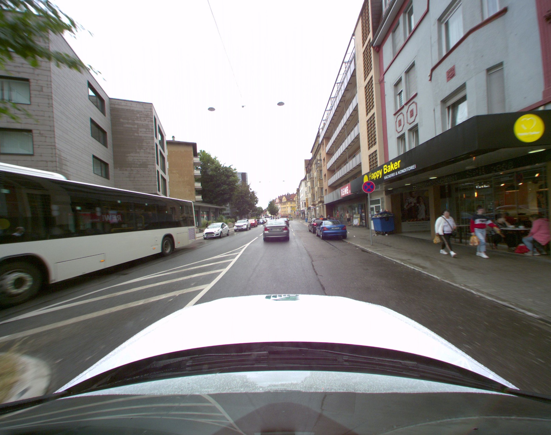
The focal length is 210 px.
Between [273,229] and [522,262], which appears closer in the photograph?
[522,262]

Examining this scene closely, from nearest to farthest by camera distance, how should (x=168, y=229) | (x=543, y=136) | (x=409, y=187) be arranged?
(x=543, y=136) < (x=168, y=229) < (x=409, y=187)

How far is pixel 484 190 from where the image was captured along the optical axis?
10.2 m

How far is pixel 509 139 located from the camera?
4913 millimetres

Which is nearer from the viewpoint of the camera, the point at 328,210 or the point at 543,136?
the point at 543,136

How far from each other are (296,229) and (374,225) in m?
11.3

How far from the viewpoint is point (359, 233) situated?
15.9 m

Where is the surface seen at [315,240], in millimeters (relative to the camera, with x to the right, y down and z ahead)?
(2274, 1544, 13058)

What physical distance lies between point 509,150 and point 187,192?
45.7 meters

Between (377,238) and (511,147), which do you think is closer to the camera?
(511,147)

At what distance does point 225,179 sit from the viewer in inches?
2050

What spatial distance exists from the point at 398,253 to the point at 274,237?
6.84 metres

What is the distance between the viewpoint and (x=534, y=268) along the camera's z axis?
4.94 metres

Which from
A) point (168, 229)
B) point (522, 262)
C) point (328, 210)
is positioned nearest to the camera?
point (522, 262)

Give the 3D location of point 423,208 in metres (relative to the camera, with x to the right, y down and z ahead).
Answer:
(9.61, -0.54, 13.79)

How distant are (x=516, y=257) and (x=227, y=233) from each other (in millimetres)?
19629

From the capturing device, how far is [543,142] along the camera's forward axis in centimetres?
493

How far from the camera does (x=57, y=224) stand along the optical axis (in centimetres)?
532

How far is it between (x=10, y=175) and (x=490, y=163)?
13.2m

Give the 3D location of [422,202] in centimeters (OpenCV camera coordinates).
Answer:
(960, -92, 1381)

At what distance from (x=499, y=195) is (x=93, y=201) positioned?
67.3 ft

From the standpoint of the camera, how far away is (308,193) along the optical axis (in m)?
58.4

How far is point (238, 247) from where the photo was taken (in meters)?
10.8
